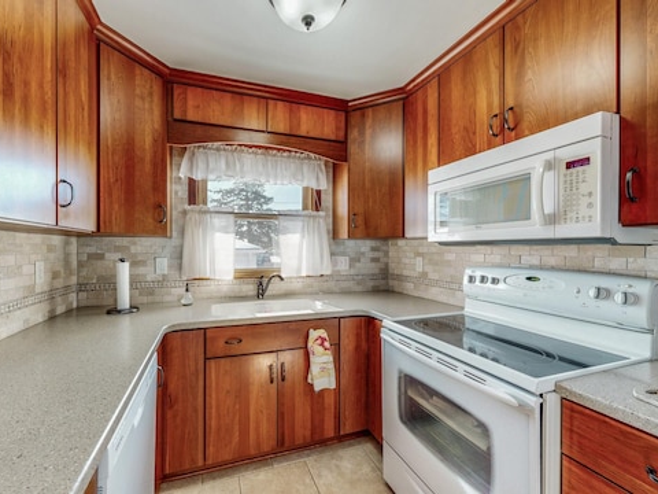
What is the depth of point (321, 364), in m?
1.874
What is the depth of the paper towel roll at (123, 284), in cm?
188.6
